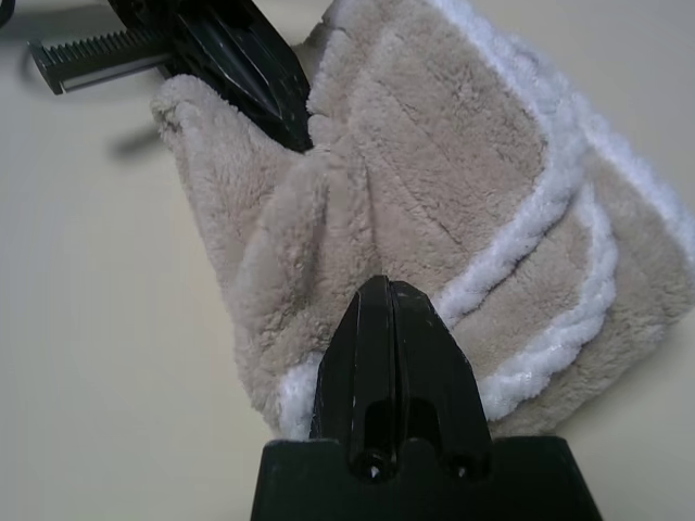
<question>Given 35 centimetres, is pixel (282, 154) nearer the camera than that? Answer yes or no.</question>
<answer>yes</answer>
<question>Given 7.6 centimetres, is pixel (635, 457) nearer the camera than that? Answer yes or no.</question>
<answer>no</answer>
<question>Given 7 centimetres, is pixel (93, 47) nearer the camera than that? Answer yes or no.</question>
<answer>no</answer>
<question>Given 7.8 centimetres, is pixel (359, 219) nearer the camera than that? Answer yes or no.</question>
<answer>no</answer>
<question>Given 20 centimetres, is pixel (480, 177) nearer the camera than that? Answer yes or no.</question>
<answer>yes</answer>
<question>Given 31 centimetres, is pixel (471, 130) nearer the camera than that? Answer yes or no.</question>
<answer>yes</answer>
